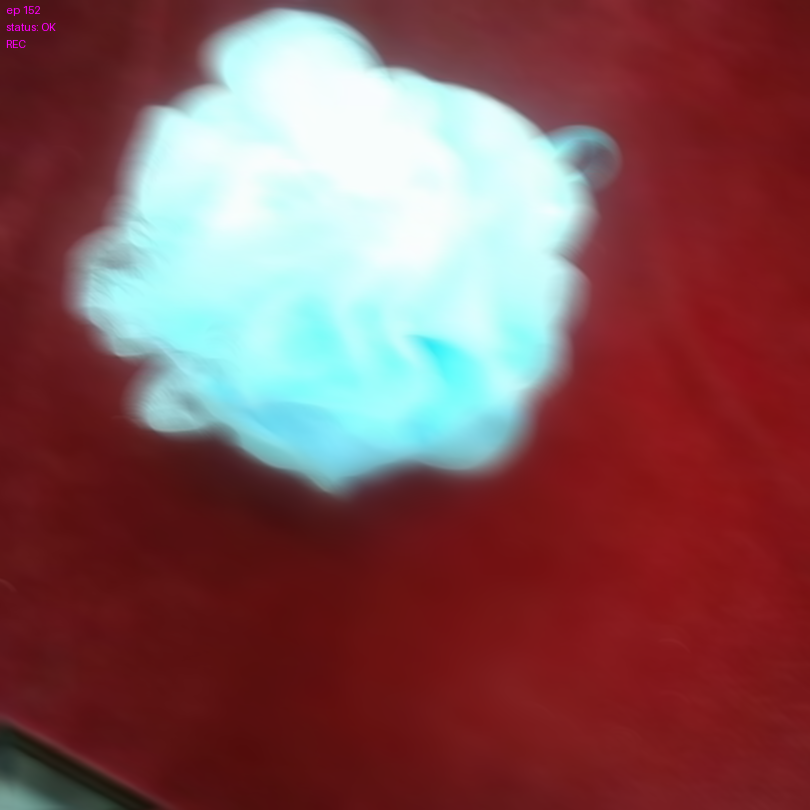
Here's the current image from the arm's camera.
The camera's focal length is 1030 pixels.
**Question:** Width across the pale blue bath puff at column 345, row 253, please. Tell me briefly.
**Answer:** About 5.4 in, judging by the image.

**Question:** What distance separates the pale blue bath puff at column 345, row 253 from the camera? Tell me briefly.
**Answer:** Maybe 10.5 in.

